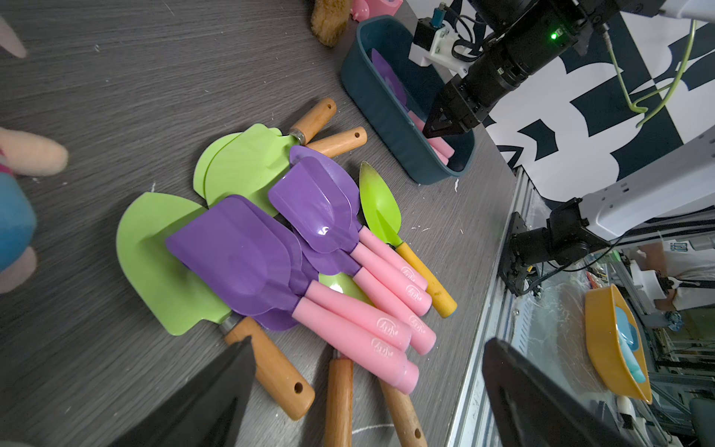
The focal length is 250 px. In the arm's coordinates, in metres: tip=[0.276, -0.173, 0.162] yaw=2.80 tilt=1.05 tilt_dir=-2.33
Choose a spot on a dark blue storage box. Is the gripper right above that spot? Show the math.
Dark blue storage box: at (383, 34)
Going straight down, the gripper lands at: (270, 349)
Gap right in the picture ≈ 0.108 m
Gap up in the picture ≈ 0.424 m
Picture right, in the arm's axes = (cos(yaw), sin(yaw)) = (cos(2.80), sin(2.80)) = (-0.942, 0.335)
Picture up, in the arm's axes = (-sin(yaw), cos(yaw)) = (-0.335, -0.942)
Move = gap right * picture right + gap up * picture up = 0.108 * (-0.942, 0.335) + 0.424 * (-0.335, -0.942) = (-0.244, -0.363) m
Target = tip + move = (0.276, -0.173) + (-0.244, -0.363) = (0.032, -0.536) m
Distance to move = sqrt((-0.244)^2 + (-0.363)^2) = 0.437 m
Lined up (within 0.02 m)? 0.437 >= 0.02, so no
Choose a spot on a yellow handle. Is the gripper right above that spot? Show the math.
Yellow handle: at (443, 303)
Going straight down, the gripper lands at: (270, 349)
Gap right in the picture ≈ 0.198 m
Gap up in the picture ≈ 0.044 m
Picture right, in the arm's axes = (cos(yaw), sin(yaw)) = (cos(2.80), sin(2.80)) = (-0.942, 0.335)
Picture up, in the arm's axes = (-sin(yaw), cos(yaw)) = (-0.335, -0.942)
Move = gap right * picture right + gap up * picture up = 0.198 * (-0.942, 0.335) + 0.044 * (-0.335, -0.942) = (-0.201, 0.025) m
Target = tip + move = (0.276, -0.173) + (-0.201, 0.025) = (0.075, -0.148) m
Distance to move = sqrt((-0.201)^2 + 0.025^2) = 0.203 m
Lined up (within 0.02 m)? 0.203 >= 0.02, so no
